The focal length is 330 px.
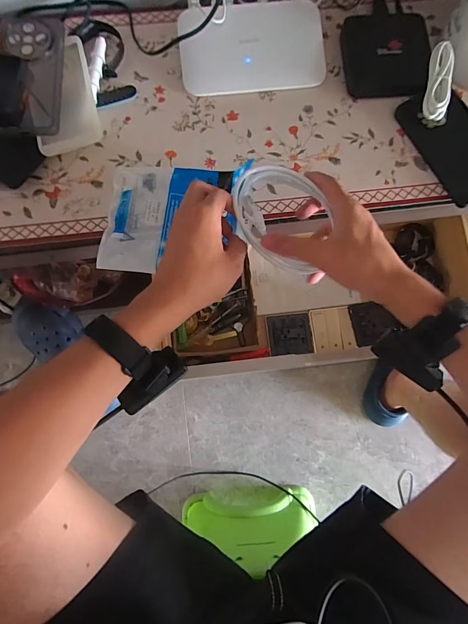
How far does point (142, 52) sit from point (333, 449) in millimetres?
841

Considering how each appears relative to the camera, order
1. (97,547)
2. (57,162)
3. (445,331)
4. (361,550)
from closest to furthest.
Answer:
(445,331) < (97,547) < (361,550) < (57,162)

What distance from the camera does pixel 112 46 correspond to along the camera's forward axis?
491 millimetres

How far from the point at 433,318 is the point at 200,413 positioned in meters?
0.628

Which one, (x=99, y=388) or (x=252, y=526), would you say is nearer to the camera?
(x=99, y=388)

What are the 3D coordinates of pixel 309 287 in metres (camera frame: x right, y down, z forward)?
(0.151, -0.048, 0.671)

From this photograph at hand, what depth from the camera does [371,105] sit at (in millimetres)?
479

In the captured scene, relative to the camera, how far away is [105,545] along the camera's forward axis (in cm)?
31.9

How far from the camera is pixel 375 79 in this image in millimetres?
475

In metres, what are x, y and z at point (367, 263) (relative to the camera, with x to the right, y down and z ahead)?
(0.122, -0.043, 0.305)

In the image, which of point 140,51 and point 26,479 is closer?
point 26,479

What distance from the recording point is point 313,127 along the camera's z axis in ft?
1.553

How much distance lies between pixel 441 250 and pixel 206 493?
0.723 meters

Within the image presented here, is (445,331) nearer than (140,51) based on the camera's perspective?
Yes

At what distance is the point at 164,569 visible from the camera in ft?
1.145

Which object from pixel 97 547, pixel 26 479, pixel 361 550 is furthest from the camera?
pixel 361 550

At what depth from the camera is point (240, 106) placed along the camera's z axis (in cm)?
48.0

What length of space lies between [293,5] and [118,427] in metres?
0.856

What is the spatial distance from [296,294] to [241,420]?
342mm

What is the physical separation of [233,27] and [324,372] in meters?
0.673

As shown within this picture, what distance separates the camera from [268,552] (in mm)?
540

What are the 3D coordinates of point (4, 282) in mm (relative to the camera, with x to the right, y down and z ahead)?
(-460, -57, 680)

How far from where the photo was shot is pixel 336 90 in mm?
485
